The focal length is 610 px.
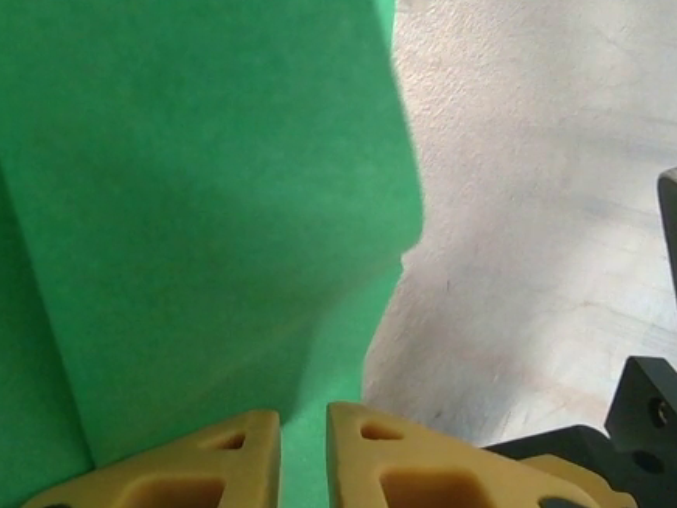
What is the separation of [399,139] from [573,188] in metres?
0.102

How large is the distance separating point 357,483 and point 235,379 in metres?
0.024

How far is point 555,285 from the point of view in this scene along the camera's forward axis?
19.9 cm

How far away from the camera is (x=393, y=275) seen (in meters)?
0.114

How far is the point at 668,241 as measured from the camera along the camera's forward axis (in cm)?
12.0

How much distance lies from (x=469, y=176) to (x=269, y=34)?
0.067 m

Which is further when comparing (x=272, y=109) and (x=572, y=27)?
(x=572, y=27)

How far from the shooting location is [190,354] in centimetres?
7.8

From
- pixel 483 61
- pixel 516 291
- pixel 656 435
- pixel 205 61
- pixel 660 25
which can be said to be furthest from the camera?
pixel 660 25

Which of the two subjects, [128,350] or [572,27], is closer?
[128,350]

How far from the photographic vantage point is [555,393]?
23.9 cm

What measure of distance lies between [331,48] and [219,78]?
0.022 m

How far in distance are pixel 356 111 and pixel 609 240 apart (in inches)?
7.12

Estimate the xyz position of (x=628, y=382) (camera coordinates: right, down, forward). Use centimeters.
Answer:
(7.1, 3.1, 15.6)

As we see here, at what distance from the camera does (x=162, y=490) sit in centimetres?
7.3

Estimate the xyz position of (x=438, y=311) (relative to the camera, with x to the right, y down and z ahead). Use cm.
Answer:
(2.2, 1.2, 13.6)

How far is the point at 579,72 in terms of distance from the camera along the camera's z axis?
0.163 metres

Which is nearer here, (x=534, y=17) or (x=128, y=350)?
(x=128, y=350)

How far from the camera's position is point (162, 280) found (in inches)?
2.78

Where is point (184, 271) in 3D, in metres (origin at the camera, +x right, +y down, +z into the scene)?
(-0.019, 0.002, 0.073)

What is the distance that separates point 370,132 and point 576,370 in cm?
19.6

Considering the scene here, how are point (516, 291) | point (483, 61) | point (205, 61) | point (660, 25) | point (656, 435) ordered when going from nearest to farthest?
point (205, 61) < point (483, 61) < point (656, 435) < point (516, 291) < point (660, 25)

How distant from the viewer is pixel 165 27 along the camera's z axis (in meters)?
0.061
